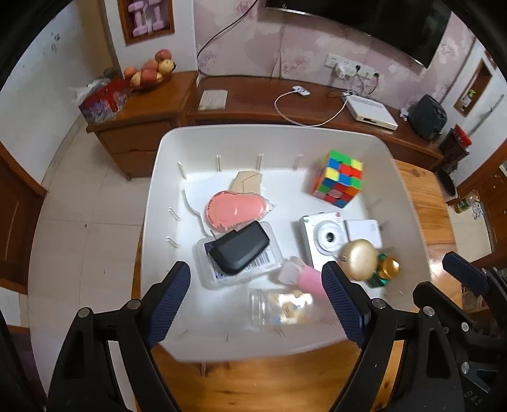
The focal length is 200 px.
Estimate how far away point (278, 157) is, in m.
0.27
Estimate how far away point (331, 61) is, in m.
0.81
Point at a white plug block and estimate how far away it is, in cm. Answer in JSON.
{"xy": [363, 229], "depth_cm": 23.7}
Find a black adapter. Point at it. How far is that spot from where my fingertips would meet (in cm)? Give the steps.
Where the fingertips would meet: pixel (253, 262), depth ≈ 13.1 cm
Black adapter: pixel (241, 247), depth ≈ 18.7 cm
Forward = object depth - fingertip depth = 18.7 - 13.1 = 5.6 cm
Right of the fingertips ≈ -1.2 cm
Down from the fingertips ≈ -0.1 cm
Total distance = √(forward² + right² + down²) = √(5.6² + (-1.2)² + (-0.1)²) = 5.7 cm
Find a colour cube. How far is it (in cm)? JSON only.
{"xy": [339, 178], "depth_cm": 23.5}
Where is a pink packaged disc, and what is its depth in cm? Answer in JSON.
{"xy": [234, 210], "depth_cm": 22.2}
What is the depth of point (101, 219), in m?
0.90
